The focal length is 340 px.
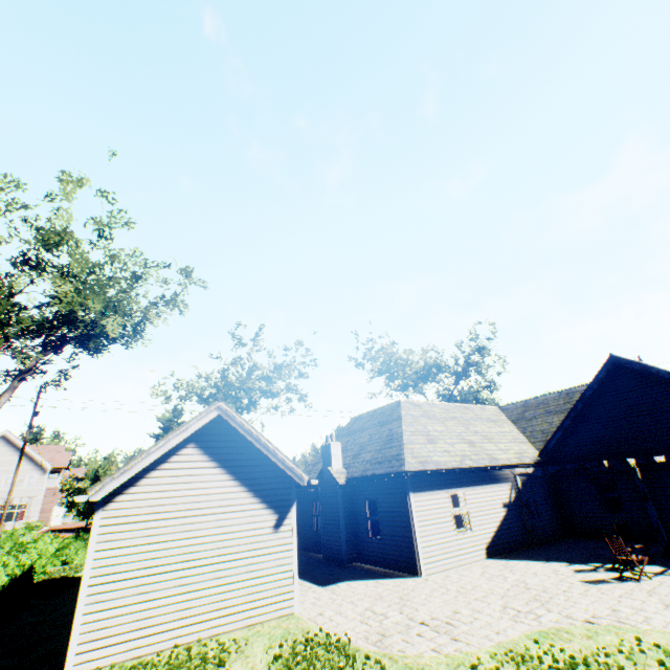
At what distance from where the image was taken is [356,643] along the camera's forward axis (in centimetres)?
721

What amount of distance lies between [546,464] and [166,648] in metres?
17.8

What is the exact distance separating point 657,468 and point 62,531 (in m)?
54.5

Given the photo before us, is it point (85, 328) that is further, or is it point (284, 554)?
point (85, 328)

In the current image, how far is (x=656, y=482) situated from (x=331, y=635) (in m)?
15.4

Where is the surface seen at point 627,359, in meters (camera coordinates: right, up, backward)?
(13.42, -1.13, -15.37)

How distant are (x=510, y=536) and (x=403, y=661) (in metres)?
10.8

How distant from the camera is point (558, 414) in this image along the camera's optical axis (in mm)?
20609

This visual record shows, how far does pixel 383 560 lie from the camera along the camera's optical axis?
13.5 metres

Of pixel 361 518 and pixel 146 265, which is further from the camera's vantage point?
pixel 146 265

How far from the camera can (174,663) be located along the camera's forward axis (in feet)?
22.6

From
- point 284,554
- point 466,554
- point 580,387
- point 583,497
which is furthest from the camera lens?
point 580,387

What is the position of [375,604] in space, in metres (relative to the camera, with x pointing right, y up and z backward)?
(1.14, -7.59, -9.44)

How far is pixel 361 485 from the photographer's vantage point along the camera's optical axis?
1539cm

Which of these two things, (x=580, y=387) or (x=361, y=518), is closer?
(x=361, y=518)

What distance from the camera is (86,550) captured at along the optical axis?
21547 millimetres

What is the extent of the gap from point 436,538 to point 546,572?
3.57m

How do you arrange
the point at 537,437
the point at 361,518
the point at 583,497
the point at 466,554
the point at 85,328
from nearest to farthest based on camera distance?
1. the point at 466,554
2. the point at 361,518
3. the point at 583,497
4. the point at 537,437
5. the point at 85,328

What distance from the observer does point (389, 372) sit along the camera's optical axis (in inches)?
1802

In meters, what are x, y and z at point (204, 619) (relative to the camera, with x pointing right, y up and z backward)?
(-3.22, -7.01, -8.27)

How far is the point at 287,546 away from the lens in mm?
9883

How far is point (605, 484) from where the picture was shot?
19.7 metres

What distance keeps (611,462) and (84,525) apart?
56.0m
